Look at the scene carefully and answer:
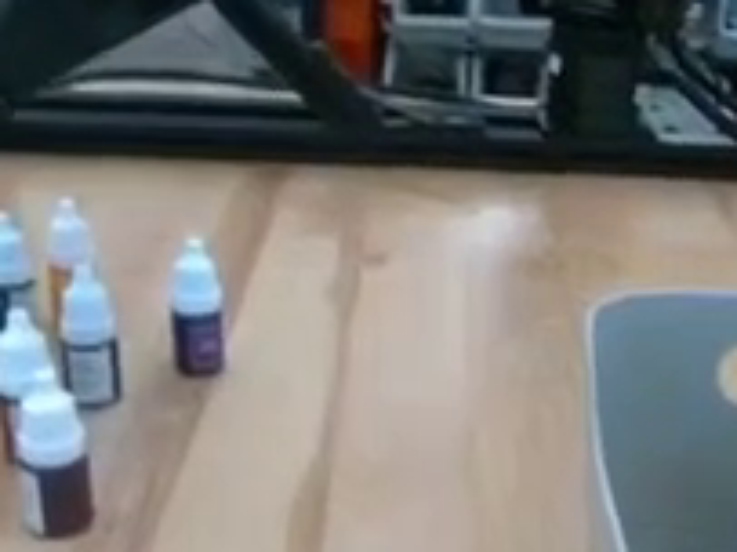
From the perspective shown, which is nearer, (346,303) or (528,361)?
(528,361)

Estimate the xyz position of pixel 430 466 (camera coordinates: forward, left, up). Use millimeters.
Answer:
(374, -20, -61)

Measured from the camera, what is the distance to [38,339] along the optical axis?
367 mm

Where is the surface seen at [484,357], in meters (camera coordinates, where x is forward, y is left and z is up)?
(0.452, -0.045, -0.032)

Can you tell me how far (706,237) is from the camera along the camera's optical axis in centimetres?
58.8

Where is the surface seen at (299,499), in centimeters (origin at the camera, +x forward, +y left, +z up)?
(35.7, 2.1, -6.8)

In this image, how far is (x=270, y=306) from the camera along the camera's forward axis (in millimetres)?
495

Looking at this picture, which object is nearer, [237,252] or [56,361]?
[56,361]

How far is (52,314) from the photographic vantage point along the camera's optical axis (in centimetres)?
47.7

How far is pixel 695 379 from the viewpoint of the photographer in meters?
0.302

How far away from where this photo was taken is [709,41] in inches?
86.60

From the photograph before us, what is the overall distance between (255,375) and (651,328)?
180 mm

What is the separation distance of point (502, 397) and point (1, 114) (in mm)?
402

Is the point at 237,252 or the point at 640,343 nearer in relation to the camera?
the point at 640,343

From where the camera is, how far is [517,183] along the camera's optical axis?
0.668 m

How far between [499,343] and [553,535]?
137 mm

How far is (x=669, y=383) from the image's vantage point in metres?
0.302

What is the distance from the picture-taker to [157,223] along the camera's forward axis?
23.26 inches

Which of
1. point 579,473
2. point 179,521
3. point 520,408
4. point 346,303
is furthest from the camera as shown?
point 346,303

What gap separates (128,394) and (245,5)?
30.8 cm

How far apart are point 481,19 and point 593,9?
5.040ft

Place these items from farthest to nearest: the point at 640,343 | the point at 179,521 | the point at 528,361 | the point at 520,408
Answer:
the point at 528,361 > the point at 520,408 > the point at 179,521 > the point at 640,343

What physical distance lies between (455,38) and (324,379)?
187.6 centimetres
